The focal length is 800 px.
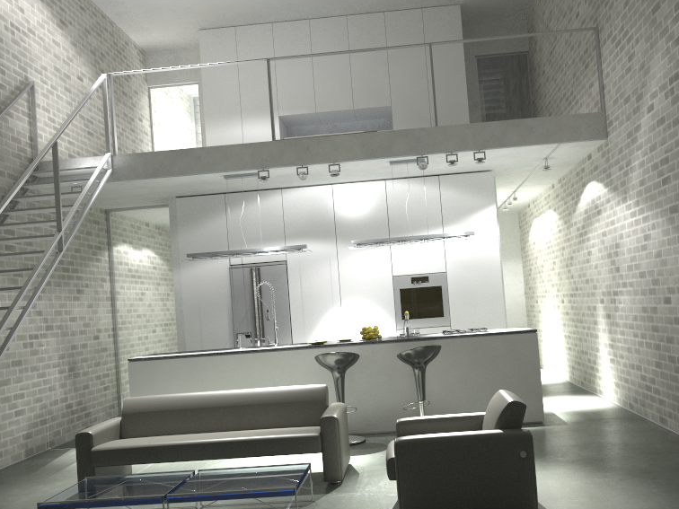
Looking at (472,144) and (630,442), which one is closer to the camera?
(630,442)

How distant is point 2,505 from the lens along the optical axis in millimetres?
6282

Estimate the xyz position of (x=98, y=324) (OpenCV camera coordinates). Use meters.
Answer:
(-3.25, 0.95, 10.77)

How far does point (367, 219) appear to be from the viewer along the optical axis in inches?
411

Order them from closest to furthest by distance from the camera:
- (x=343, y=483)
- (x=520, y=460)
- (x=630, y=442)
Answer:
(x=520, y=460), (x=343, y=483), (x=630, y=442)

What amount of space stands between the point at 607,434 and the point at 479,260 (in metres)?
3.45

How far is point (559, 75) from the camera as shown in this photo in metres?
11.1

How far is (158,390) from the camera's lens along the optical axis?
8.60 metres

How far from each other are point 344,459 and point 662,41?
441 cm

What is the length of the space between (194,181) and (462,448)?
5.86m

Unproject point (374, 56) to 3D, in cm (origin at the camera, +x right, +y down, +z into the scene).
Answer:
(56, -314, 1271)

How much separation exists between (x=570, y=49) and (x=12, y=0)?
6.75 metres

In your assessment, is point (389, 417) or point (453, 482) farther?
point (389, 417)

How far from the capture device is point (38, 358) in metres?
8.97

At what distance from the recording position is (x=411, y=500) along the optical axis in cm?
474

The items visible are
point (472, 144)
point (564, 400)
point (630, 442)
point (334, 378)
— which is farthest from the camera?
point (564, 400)

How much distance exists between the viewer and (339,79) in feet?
41.8

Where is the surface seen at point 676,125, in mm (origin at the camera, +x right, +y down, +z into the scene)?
(2793, -1070, 6575)

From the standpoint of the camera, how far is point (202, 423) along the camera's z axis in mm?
6782

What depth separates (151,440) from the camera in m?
6.32

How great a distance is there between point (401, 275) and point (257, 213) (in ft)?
6.81

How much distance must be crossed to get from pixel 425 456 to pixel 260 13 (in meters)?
9.33

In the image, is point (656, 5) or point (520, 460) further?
point (656, 5)
